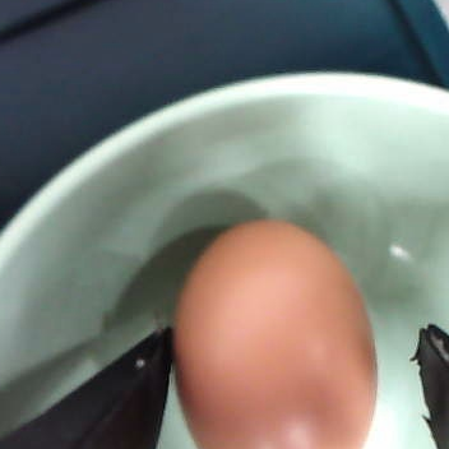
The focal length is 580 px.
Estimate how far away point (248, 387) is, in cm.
10.5
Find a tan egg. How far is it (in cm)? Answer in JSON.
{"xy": [276, 362], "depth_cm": 10.6}
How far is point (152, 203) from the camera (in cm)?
12.3
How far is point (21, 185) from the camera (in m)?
0.149
